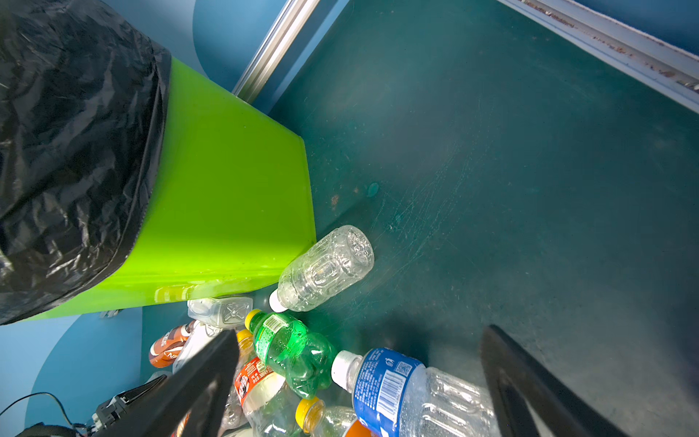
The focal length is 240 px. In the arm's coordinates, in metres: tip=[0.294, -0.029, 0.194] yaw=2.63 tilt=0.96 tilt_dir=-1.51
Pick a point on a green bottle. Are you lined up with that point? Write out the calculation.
Green bottle: pixel (299, 354)
Where the gripper would land if lowered vertically: (468, 303)
Gap right in the picture ≈ -0.186 m
Gap up in the picture ≈ -0.059 m
Picture right, in the arm's axes = (cos(yaw), sin(yaw)) = (cos(2.63), sin(2.63)) = (-0.872, 0.490)
Picture up, in the arm's axes = (-sin(yaw), cos(yaw)) = (-0.490, -0.872)
Move = gap right × picture right + gap up × picture up = -0.186 × (-0.872, 0.490) + (-0.059) × (-0.490, -0.872) = (0.191, -0.040) m
Goal = tip + move = (0.294, -0.029) + (0.191, -0.040) = (0.485, -0.069) m
Length of the move = √(0.191² + (-0.040)²) = 0.195 m
Lined up (within 0.02 m)? 0.195 ≥ 0.02, so no
